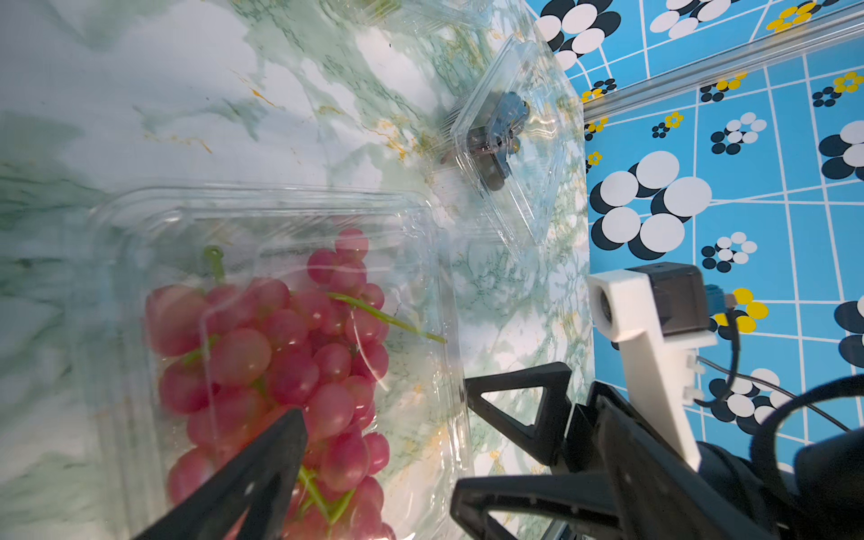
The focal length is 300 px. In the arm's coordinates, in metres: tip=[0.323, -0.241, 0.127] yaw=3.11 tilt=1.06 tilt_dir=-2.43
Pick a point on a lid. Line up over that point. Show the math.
Lid: at (508, 133)
Spot straight below the gripper: (280, 376)
Gap right in the image ≈ 0.153 m
Gap up in the image ≈ 0.179 m
Image right, in the arm's axes = (cos(yaw), sin(yaw)) = (cos(3.11), sin(3.11)) = (-1.000, 0.032)
Image up, in the arm's axes = (-sin(yaw), cos(yaw)) = (-0.032, -1.000)
Move = gap right × image right + gap up × image up = 0.153 × (-1.000, 0.032) + 0.179 × (-0.032, -1.000) = (-0.159, -0.174) m
Goal = tip + move = (0.323, -0.241) + (-0.159, -0.174) = (0.164, -0.415) m
Length of the move = √((-0.159)² + (-0.174)²) = 0.236 m
Lined up already (within 0.02 m)? 0.236 ≥ 0.02, so no
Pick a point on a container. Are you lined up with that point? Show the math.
Container: at (412, 23)
Spot straight below the gripper: (280, 376)
Gap right in the image ≈ 0.082 m
Gap up in the image ≈ 0.261 m
Image right, in the arm's axes = (cos(yaw), sin(yaw)) = (cos(3.11), sin(3.11)) = (-1.000, 0.032)
Image up, in the arm's axes = (-sin(yaw), cos(yaw)) = (-0.032, -1.000)
Move = gap right × image right + gap up × image up = 0.082 × (-1.000, 0.032) + 0.261 × (-0.032, -1.000) = (-0.090, -0.258) m
Goal = tip + move = (0.323, -0.241) + (-0.090, -0.258) = (0.233, -0.499) m
Length of the move = √((-0.090)² + (-0.258)²) = 0.273 m
Lined up (within 0.02 m)? 0.273 ≥ 0.02, so no
